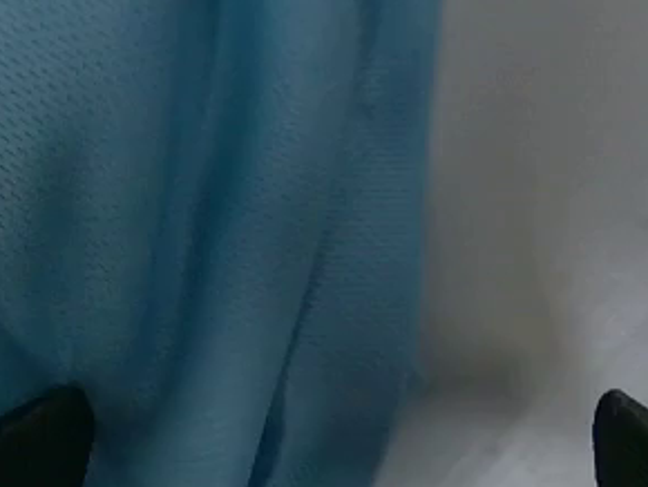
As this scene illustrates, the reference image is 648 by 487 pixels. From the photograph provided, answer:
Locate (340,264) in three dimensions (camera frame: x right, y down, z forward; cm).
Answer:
(0.3, 0.4, 15.7)

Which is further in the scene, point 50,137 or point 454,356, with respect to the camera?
point 454,356

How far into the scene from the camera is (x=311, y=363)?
0.159 m

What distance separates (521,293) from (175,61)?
0.244 ft

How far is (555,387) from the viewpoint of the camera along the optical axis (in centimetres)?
16.6

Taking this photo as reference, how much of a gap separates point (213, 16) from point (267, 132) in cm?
2.0

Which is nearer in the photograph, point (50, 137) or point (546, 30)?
point (50, 137)

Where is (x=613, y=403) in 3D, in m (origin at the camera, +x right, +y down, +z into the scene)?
(0.046, 0.025, 0.136)

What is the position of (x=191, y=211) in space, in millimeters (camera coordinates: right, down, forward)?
(-21, -5, 146)

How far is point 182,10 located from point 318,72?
0.023 m

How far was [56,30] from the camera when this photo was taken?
125 millimetres

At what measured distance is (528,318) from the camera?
0.537ft

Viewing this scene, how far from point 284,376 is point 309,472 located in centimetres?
2.1

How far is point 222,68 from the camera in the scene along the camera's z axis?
0.472 ft

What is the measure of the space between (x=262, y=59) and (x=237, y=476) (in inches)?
2.79

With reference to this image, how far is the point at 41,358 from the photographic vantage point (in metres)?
0.140

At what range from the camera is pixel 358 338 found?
6.32 inches

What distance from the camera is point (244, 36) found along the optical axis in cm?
14.2

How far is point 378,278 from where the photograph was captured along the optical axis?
16.0 centimetres

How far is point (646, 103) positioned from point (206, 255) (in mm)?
81
